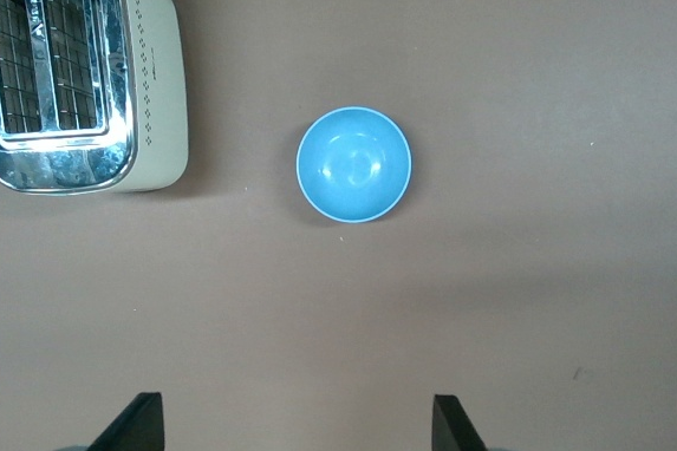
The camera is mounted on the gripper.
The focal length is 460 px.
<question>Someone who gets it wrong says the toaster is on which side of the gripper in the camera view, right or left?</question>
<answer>right</answer>
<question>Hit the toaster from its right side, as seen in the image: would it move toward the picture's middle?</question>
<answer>no</answer>
